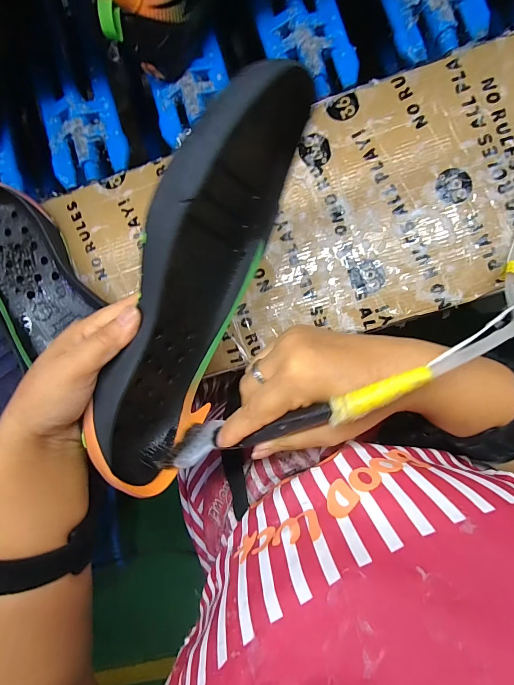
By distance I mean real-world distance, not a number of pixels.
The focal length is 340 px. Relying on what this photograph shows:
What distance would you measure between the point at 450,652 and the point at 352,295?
0.862 ft

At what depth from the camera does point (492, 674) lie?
0.117 metres

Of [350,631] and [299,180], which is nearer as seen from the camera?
[350,631]

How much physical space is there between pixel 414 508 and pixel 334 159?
1.029ft

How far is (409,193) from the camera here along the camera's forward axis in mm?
327

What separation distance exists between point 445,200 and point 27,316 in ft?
1.417

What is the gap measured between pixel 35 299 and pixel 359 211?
339 millimetres

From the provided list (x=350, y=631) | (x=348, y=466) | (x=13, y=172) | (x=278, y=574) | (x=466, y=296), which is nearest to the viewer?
(x=350, y=631)

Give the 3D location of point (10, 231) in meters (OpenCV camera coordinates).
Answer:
(-0.255, -0.115, 0.347)

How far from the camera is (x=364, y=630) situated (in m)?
0.142

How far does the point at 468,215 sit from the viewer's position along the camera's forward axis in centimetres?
32.0

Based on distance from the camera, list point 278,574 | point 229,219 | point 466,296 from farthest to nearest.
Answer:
point 466,296 > point 229,219 > point 278,574

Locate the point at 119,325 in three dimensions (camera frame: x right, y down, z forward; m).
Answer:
(-0.087, -0.011, 0.212)

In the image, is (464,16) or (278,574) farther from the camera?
(464,16)

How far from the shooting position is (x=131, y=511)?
105.9cm

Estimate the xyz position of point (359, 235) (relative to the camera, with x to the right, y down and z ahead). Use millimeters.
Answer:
(101, -105, 332)

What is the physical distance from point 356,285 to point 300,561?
0.242 metres

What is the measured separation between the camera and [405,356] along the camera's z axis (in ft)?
0.648

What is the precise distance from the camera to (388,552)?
15.7 centimetres

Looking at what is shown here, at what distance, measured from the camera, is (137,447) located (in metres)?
0.251

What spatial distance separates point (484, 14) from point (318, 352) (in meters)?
0.445

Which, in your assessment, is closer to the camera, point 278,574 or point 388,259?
point 278,574

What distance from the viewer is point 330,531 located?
0.180m
